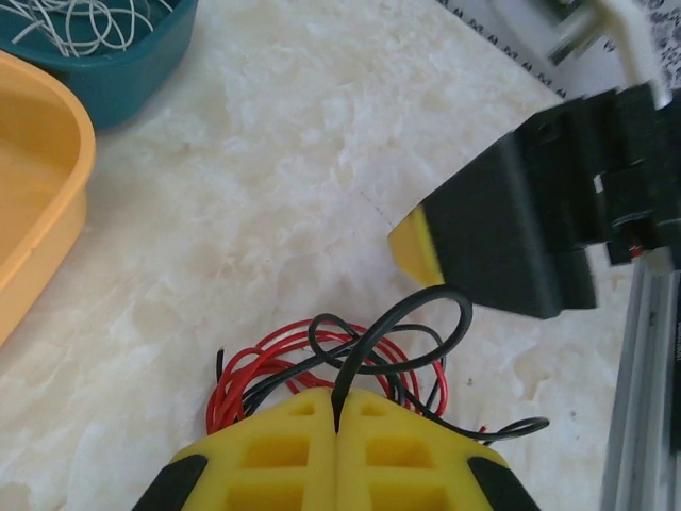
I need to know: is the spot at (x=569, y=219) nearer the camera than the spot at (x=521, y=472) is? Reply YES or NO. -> YES
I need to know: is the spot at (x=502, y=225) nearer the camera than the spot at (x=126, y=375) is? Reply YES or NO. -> YES
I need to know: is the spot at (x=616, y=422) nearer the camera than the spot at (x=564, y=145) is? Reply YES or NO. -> NO
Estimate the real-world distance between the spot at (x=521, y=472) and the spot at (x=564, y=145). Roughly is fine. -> 9 in
